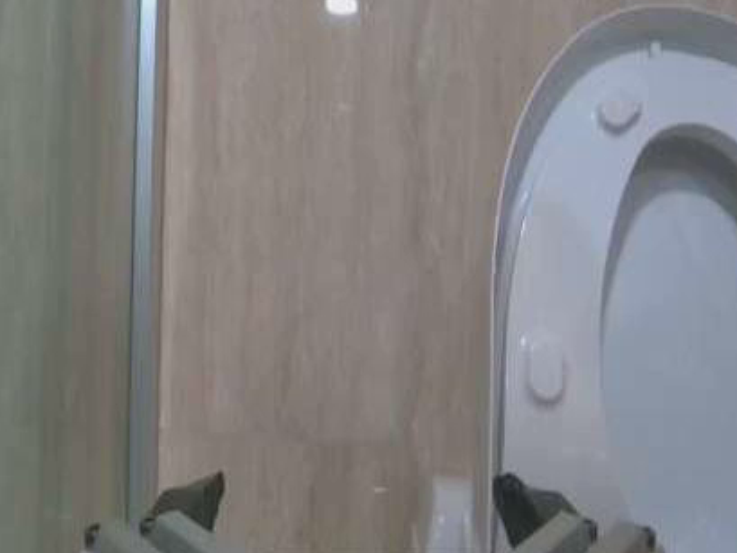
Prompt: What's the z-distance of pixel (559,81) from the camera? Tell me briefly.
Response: 57 cm.

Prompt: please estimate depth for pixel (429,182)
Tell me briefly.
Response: 84 cm from the camera.

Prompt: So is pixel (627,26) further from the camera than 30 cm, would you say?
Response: Yes.

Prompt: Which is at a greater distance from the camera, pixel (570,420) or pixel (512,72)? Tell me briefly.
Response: Pixel (512,72) lies farther out.

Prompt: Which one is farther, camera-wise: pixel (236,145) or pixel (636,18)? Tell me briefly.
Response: Pixel (236,145) is the farther one.

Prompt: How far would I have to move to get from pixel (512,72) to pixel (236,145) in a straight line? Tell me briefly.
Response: It's about 40 cm.

